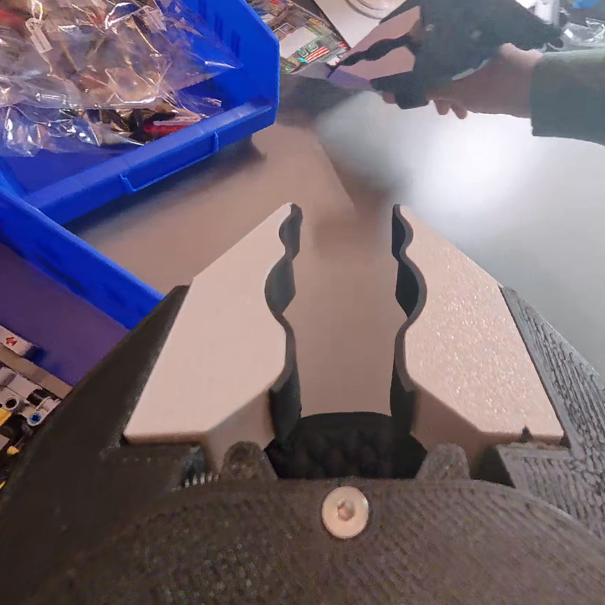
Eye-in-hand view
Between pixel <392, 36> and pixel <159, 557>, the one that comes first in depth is pixel <159, 557>.
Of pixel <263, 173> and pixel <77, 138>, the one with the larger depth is pixel <263, 173>.
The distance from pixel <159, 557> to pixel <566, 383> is 6.8 cm.
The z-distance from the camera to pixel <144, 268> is 31.8 cm.
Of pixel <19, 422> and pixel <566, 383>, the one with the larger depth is pixel <19, 422>.
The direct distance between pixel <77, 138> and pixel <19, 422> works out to 18.8 cm.
